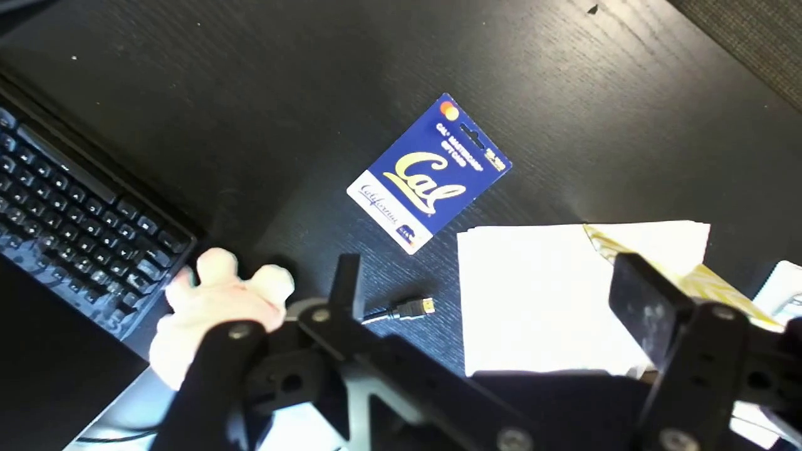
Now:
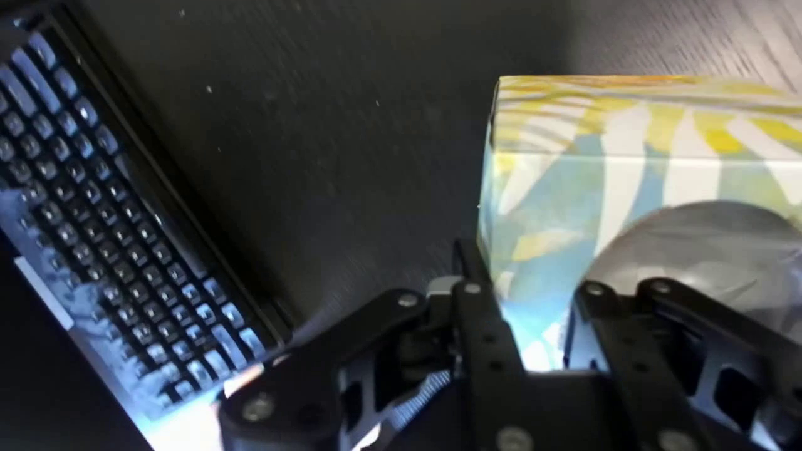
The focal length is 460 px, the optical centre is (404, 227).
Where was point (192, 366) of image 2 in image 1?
[129, 278]
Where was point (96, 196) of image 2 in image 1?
[11, 164]
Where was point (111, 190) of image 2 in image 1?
[21, 155]
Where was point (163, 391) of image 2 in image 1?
[116, 307]
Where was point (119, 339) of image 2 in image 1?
[67, 277]
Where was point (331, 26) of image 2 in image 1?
out of view
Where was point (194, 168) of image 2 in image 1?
[83, 124]
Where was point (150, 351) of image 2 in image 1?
[94, 277]
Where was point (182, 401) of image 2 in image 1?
[133, 311]
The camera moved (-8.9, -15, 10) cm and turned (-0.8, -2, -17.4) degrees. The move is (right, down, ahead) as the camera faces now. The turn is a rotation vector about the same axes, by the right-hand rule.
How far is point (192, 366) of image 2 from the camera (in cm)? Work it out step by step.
Same point in image 1: (129, 278)
Lens distortion: small
Without the rotation = (129, 278) rotated by (0.8, 2, 17.4) degrees = (149, 190)
Parallax in y = 190 - 366 = -176 px
Pixels from centre = 190 - 227 = -37 px
Depth = (focal length * move down - pixels from centre * move ahead) / parallax = (460 * (-15) - (-37) * 10) / (-176) = (-6900 - (-370)) / (-176) = -6530 / (-176) = 37.1 cm
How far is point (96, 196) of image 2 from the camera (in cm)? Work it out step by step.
Same point in image 1: (11, 164)
Lens distortion: small
Without the rotation = (11, 164) rotated by (0.8, 2, 17.4) degrees = (73, 50)
Parallax in y = 50 - 196 = -146 px
Pixels from centre = 50 - 227 = -177 px
Depth = (focal length * move down - pixels from centre * move ahead) / parallax = (460 * (-15) - (-177) * 10) / (-146) = (-6900 - (-1770)) / (-146) = -5130 / (-146) = 35.1 cm
